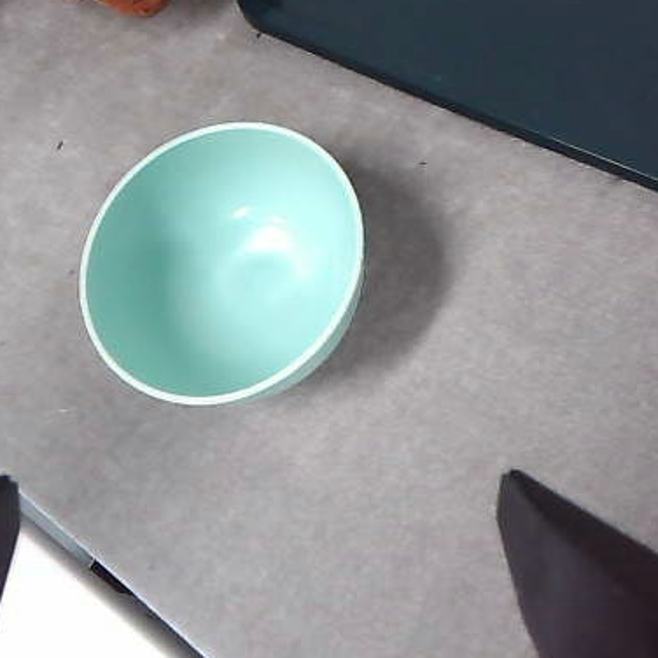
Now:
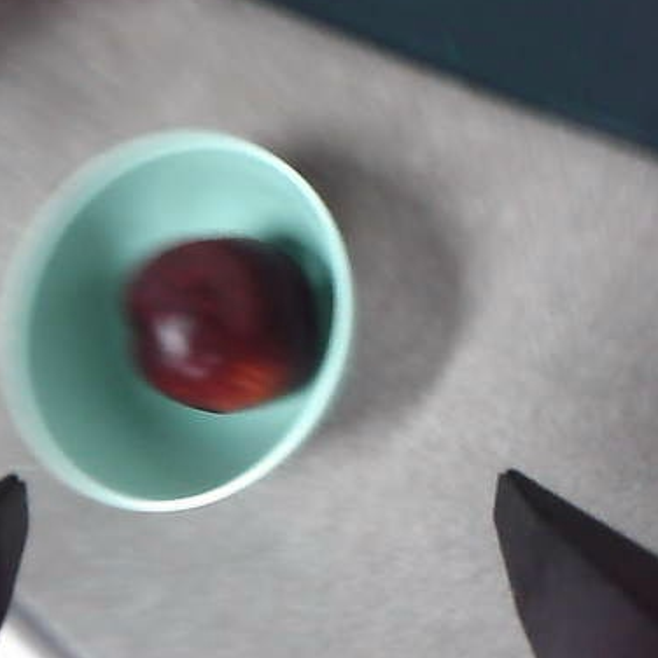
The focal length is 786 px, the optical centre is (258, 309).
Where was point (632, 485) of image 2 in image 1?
[574, 408]
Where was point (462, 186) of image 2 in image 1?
[444, 184]
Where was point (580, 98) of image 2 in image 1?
[536, 120]
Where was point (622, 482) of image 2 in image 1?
[565, 406]
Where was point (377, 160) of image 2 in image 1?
[376, 164]
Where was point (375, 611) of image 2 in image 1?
[366, 516]
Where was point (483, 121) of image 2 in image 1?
[461, 136]
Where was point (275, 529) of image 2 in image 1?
[284, 454]
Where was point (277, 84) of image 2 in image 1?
[296, 105]
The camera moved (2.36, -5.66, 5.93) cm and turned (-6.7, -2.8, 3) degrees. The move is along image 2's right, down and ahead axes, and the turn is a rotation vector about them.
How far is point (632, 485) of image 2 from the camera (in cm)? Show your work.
Same point in image 1: (574, 408)
Lens distortion: small
Corrected for the turn = (574, 408) rotated by (6.7, 2.8, -3) degrees = (620, 299)
Shift in y = 299 − 485 = -186 px
Pixels from centre = 299 − 309 = -10 px
Depth = (focal length × move down − pixels from centre × move ahead) ÷ shift = (786 × (-5.66) − (-10) × 5.93) ÷ (-186) = (-4448.76 − (-59.3)) ÷ (-186) = -4389.46 ÷ (-186) = 23.6 cm
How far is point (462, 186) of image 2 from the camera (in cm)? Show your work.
Same point in image 1: (444, 184)
Lens distortion: small
Corrected for the turn = (444, 184) rotated by (6.7, 2.8, -3) degrees = (481, 74)
Shift in y = 74 − 186 = -112 px
Pixels from centre = 74 − 309 = -235 px
Depth = (focal length × move down − pixels from centre × move ahead) ÷ shift = (786 × (-5.66) − (-235) × 5.93) ÷ (-112) = (-4448.76 − (-1393.55)) ÷ (-112) = -3055.21 ÷ (-112) = 27.3 cm
